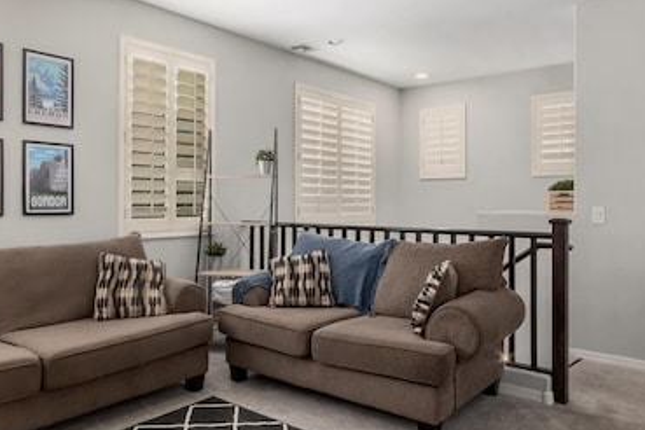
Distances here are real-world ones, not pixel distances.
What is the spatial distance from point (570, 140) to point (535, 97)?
2.11 ft

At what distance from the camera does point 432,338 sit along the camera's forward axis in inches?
111

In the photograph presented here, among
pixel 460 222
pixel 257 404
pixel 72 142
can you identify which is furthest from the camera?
pixel 460 222

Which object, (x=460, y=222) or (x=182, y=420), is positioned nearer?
(x=182, y=420)

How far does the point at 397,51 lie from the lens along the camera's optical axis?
18.8 ft

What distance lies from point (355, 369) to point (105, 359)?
4.21 feet

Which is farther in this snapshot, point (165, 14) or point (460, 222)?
point (460, 222)

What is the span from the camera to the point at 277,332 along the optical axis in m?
3.25

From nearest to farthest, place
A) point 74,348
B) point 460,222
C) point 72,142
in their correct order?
point 74,348
point 72,142
point 460,222

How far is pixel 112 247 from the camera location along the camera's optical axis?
364 centimetres

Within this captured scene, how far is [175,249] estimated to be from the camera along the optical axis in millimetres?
4563

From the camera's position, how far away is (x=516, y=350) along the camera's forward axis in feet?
14.2

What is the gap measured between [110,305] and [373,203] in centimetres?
424

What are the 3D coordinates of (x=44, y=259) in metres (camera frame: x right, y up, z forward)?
(-1.69, -0.27, 3.29)

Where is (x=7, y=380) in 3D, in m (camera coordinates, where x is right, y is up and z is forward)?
(-1.40, -0.73, 2.42)

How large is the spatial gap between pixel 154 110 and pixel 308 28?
159 centimetres

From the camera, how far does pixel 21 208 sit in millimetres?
3570

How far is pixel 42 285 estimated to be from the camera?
3223 mm

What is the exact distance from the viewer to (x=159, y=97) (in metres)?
4.41

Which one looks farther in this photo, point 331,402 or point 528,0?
point 528,0

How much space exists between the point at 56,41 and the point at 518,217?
371 cm

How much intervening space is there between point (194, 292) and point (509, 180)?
4482 mm

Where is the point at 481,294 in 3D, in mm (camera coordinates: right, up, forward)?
(872, -437, 3150)
